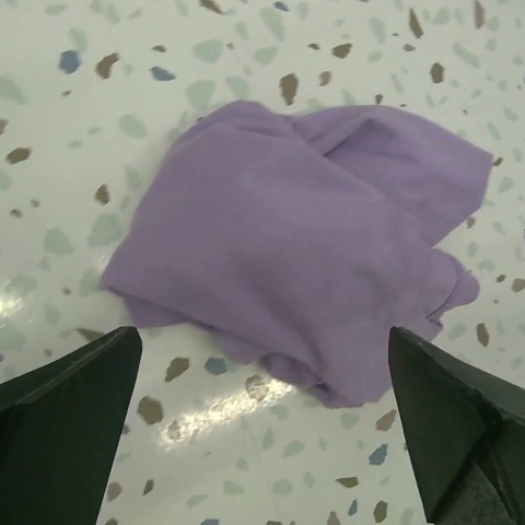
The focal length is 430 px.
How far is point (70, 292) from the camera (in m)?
0.261
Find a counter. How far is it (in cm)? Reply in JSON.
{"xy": [37, 109], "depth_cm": 26.1}
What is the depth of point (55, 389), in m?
0.092
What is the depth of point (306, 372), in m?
0.276
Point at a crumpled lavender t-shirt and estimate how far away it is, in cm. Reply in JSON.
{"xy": [300, 240], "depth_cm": 22.7}
